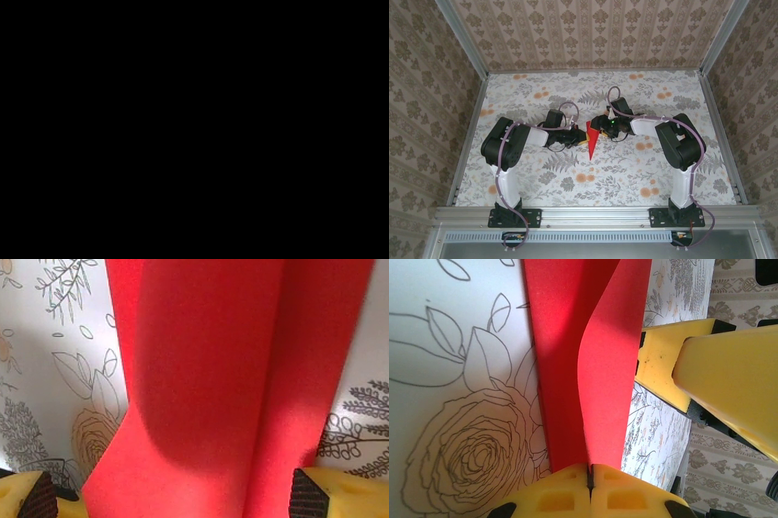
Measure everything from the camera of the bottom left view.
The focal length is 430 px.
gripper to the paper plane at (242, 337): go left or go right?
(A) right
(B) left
(A) right
